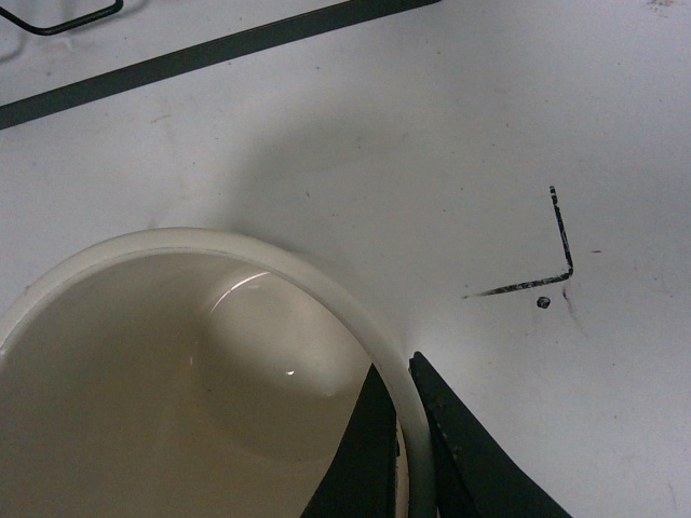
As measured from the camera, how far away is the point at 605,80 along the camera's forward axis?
0.542 ft

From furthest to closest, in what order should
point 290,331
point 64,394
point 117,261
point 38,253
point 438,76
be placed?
point 38,253 → point 438,76 → point 290,331 → point 64,394 → point 117,261

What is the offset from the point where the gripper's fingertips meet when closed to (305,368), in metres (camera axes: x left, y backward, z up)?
(0.022, -0.052, -0.015)

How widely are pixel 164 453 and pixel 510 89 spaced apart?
0.18m

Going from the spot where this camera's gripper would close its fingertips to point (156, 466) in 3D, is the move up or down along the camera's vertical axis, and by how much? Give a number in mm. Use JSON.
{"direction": "down", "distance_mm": 38}

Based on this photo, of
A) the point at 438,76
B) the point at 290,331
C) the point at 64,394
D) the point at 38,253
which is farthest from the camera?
the point at 38,253

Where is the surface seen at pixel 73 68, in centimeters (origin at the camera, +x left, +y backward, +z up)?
(12.5, -19.6, 9.0)

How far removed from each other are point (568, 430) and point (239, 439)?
0.395 feet

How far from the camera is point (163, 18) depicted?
0.626 ft

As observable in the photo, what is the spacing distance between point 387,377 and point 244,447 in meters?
0.09

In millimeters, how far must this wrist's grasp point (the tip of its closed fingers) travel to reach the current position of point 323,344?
55

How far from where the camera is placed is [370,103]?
7.00 inches

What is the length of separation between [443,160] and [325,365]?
0.09 metres

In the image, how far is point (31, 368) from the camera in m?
0.09

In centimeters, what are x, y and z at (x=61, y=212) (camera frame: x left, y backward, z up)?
(13.1, -19.5, 2.4)

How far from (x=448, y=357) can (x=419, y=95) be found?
0.11m

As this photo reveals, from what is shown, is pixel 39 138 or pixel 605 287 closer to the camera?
pixel 605 287

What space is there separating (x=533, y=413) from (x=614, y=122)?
116 millimetres

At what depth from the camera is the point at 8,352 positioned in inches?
3.24

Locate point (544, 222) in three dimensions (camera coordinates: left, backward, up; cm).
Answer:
(-7.6, -16.5, 1.6)

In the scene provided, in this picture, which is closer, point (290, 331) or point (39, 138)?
point (290, 331)

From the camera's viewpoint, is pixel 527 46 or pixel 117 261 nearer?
pixel 117 261

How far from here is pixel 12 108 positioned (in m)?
0.20

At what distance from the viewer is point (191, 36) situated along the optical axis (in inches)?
7.44

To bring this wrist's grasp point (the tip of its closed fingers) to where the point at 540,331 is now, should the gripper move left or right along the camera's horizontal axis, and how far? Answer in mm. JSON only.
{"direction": "right", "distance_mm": 66}

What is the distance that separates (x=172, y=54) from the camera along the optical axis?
18.8 centimetres

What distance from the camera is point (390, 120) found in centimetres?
17.6
